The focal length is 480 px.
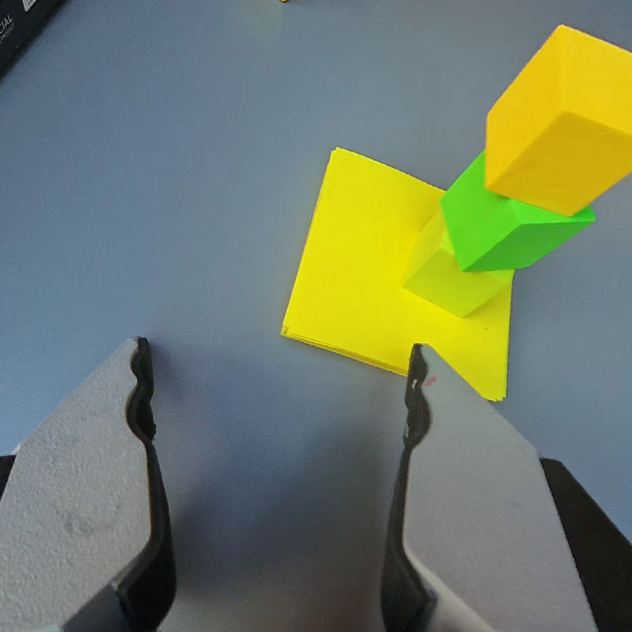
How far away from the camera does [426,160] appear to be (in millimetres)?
216

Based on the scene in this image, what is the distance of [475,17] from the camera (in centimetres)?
26.3

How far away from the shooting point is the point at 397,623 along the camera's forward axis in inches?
2.80

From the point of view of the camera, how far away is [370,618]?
0.433ft

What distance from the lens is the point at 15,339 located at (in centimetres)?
13.8

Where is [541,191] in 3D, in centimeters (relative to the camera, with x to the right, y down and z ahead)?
(5.5, -2.8, 12.8)

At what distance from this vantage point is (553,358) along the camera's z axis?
0.192 meters

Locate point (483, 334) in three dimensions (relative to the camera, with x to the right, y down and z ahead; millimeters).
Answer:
(59, 9, 178)

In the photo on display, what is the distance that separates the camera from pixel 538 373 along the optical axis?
18.7 cm

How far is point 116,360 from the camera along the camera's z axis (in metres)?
0.113

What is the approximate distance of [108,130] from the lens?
178 mm

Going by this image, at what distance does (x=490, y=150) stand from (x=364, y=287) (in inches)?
2.20

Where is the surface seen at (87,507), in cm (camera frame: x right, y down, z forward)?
(-3.8, 3.2, 7.2)
